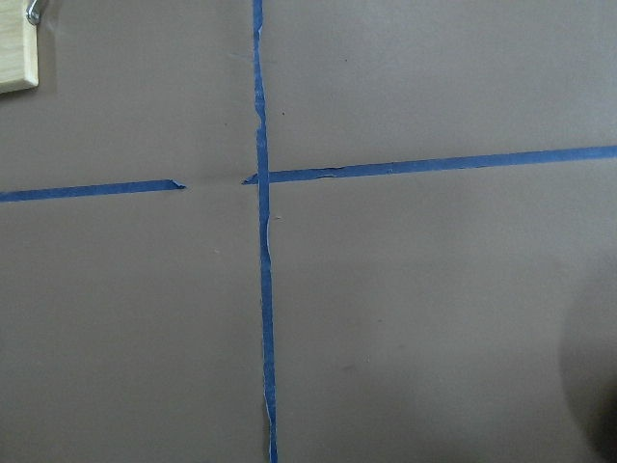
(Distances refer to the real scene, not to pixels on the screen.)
how far between point x=318, y=68 and point x=146, y=367 31.4cm.
I need the actual distance from point x=120, y=412 to point x=25, y=58, not the on-screen one. 34.8cm.
What's the 3D distance point x=431, y=250 to point x=114, y=40? 36.0cm.
I want to know how far point x=146, y=367 is from the camera. 40.6cm.
What's the distance from my viewpoint to point x=395, y=344? 38.1cm.
In this picture, how far from the camera is point x=431, y=250? 38.2cm.
Point x=318, y=68: less than 25cm from camera? No.
